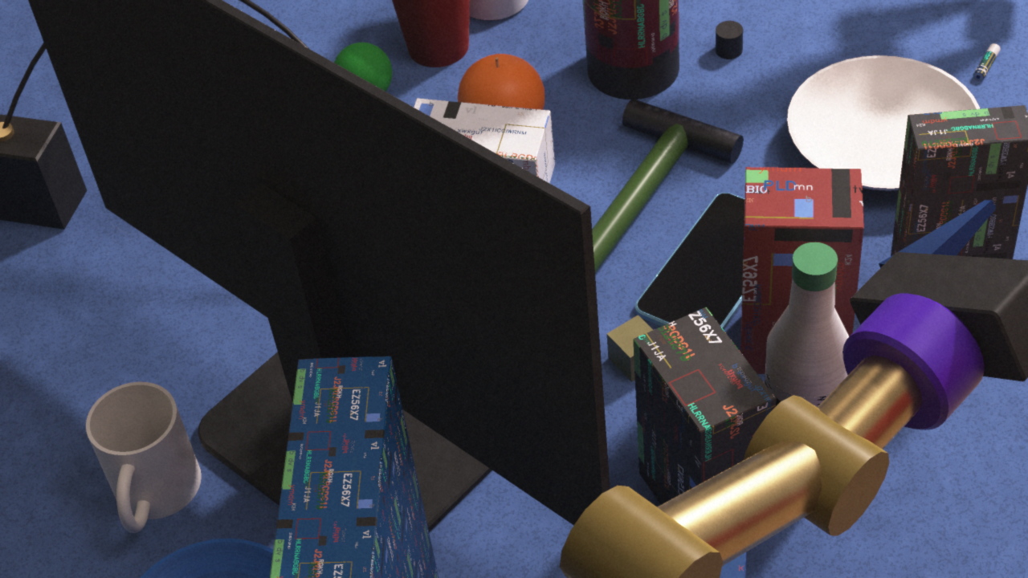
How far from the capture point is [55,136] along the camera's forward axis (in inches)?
60.39

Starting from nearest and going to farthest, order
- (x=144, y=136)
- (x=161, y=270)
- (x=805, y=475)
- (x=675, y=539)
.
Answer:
1. (x=675, y=539)
2. (x=805, y=475)
3. (x=144, y=136)
4. (x=161, y=270)

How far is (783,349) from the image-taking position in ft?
4.02

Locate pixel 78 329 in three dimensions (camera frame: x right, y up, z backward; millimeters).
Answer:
(-376, -35, -1497)

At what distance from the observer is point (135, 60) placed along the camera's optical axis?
1.22m

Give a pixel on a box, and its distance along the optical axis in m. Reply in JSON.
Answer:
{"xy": [693, 404], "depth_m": 1.183}

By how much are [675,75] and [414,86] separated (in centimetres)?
25.0

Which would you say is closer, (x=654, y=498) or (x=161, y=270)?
(x=654, y=498)

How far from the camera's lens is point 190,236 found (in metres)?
1.35

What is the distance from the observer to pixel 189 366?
1.46m

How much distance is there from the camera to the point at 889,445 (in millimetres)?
1348

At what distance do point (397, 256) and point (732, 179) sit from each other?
0.51 metres

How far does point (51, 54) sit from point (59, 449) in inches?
12.80

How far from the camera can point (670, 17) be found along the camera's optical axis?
5.172ft

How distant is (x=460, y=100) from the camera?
1.58 meters

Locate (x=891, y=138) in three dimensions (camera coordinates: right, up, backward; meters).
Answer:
(0.340, 0.136, -1.563)

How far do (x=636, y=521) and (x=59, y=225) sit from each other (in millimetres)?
907

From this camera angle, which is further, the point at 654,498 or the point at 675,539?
the point at 654,498
